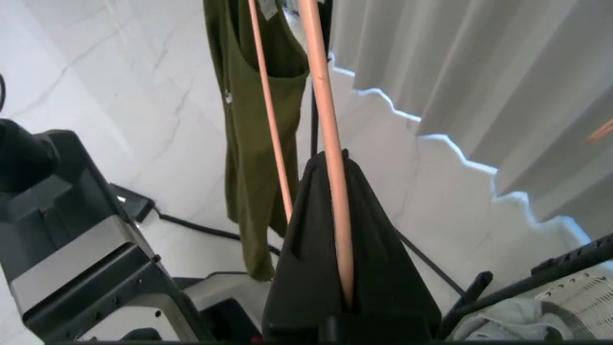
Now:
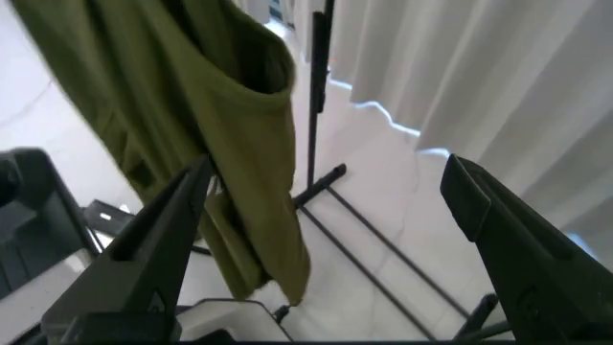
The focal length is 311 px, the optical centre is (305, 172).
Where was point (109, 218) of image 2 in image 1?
[124, 200]
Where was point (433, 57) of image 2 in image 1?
[433, 44]
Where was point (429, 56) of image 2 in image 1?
[430, 43]
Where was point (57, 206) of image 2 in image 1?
[89, 181]
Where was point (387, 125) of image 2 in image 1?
[389, 111]
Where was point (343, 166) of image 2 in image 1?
[345, 151]
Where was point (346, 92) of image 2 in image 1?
[349, 79]
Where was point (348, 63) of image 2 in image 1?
[350, 52]
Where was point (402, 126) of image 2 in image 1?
[404, 112]
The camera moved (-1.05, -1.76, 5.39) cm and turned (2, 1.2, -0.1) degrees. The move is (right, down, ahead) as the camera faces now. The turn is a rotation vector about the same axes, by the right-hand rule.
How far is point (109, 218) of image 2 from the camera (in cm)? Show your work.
Same point in image 1: (124, 200)
Lens distortion: small
Corrected for the turn = (124, 200) rotated by (-2, -1.2, 0.1) degrees = (114, 211)
Disparity in y = 211 − 218 = -7 px, too small to triangulate
Depth ≈ 113.8 cm
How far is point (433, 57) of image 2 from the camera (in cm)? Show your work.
Same point in image 1: (433, 44)
Lens distortion: small
Corrected for the turn = (433, 44) rotated by (-2, -1.2, 0.1) degrees = (424, 58)
Disparity in x = 424 − 433 = -9 px, too small to triangulate
Depth ≈ 117.7 cm
